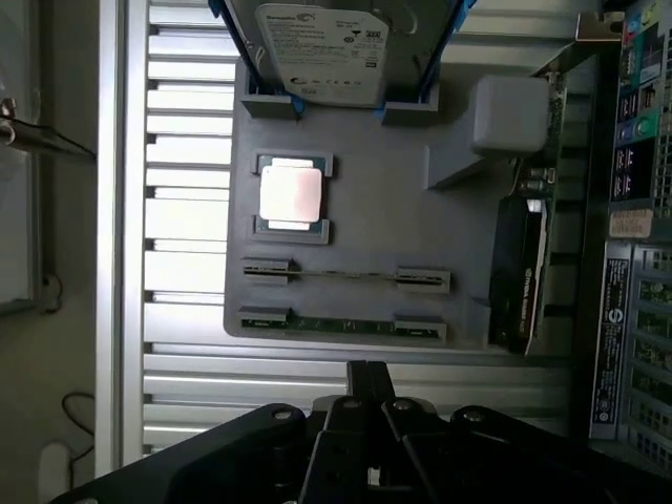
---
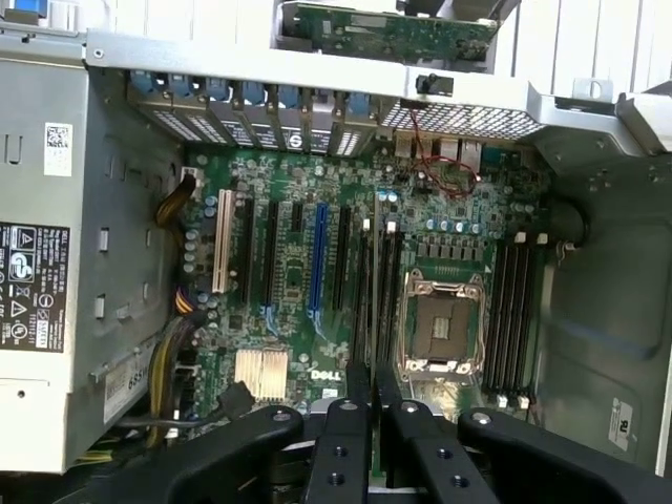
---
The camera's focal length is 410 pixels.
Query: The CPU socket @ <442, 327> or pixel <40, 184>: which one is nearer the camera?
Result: pixel <40, 184>
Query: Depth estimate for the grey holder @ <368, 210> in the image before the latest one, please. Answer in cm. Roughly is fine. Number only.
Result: 30
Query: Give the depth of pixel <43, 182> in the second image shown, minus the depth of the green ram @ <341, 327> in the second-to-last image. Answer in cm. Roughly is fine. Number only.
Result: -10
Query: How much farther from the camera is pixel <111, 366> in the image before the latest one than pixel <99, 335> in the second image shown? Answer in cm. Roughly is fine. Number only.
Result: 8
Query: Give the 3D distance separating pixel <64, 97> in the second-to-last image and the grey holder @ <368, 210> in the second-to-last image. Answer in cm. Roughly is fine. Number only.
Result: 122
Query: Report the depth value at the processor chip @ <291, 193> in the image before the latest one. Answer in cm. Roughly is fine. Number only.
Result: 29
